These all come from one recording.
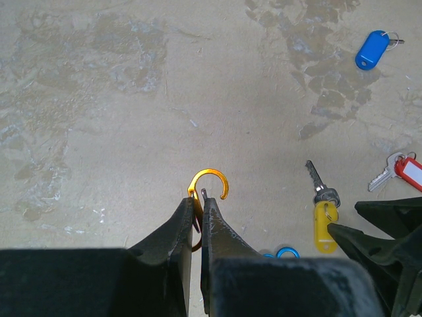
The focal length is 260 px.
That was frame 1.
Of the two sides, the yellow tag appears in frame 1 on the right.
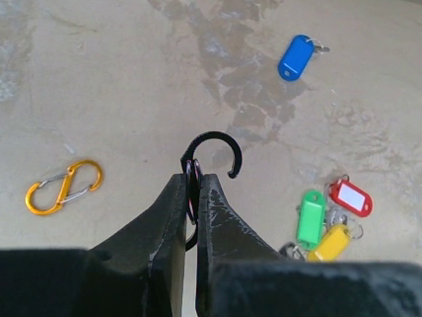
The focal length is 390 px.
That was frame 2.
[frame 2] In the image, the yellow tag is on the right.
